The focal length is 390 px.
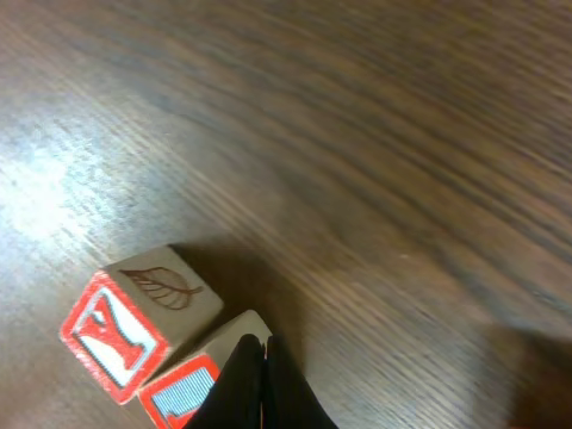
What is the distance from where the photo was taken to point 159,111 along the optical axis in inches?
4.90

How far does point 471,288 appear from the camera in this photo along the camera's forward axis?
0.104m

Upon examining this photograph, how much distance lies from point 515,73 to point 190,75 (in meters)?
0.088

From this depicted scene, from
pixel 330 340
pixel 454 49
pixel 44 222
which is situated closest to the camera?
pixel 454 49

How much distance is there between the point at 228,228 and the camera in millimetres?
123

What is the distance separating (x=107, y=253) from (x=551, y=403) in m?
0.143

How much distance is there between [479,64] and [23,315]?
190 millimetres

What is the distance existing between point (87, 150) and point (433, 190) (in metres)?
0.116

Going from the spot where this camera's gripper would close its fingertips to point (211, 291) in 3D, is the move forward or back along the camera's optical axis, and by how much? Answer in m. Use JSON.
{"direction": "forward", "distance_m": 0.032}

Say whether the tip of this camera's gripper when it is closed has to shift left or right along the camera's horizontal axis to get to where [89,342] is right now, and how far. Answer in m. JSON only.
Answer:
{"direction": "left", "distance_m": 0.050}

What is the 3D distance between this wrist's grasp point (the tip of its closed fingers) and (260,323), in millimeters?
26

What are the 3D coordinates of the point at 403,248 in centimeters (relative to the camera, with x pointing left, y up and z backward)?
(-3.2, -0.9, -10.7)

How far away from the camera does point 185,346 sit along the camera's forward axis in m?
0.107

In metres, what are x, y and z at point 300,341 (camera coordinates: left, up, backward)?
(-0.004, -0.039, -0.121)

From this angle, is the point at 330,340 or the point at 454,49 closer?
the point at 454,49

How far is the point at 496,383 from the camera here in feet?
0.345

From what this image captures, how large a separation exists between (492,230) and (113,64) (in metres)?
0.126

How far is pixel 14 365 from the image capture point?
166 millimetres

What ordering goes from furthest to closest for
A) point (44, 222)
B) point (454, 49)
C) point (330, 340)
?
point (44, 222) > point (330, 340) > point (454, 49)

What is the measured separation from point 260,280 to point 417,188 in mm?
54

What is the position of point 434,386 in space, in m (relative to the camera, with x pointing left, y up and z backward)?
(-0.041, -0.048, -0.110)

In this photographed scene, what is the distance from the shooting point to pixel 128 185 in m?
0.132

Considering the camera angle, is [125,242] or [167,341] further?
[125,242]

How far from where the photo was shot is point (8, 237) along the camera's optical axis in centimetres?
15.5

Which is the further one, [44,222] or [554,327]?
[44,222]

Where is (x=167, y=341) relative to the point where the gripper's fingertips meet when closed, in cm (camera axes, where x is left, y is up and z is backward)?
(2.5, 0.1, -0.5)

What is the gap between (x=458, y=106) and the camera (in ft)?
0.323
